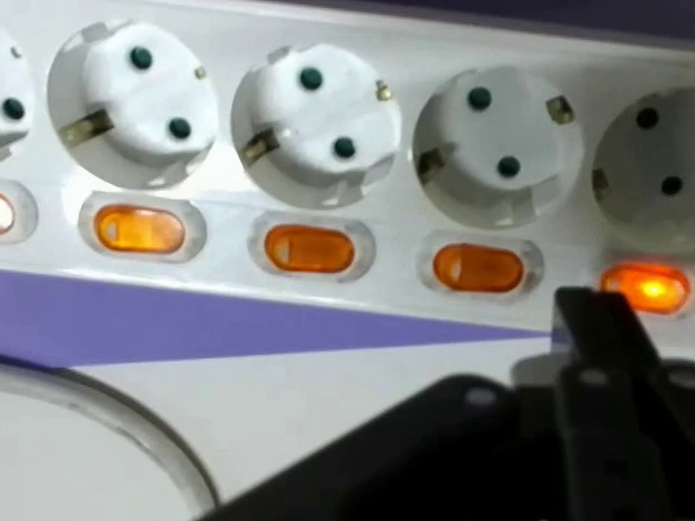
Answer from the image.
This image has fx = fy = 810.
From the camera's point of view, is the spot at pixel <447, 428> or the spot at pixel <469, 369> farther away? the spot at pixel <469, 369>
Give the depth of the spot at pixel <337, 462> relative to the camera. 10.4 cm
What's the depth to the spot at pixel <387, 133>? 20.2 cm
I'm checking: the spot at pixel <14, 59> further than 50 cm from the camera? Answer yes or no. no
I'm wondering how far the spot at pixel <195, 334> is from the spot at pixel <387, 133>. 9.6 cm
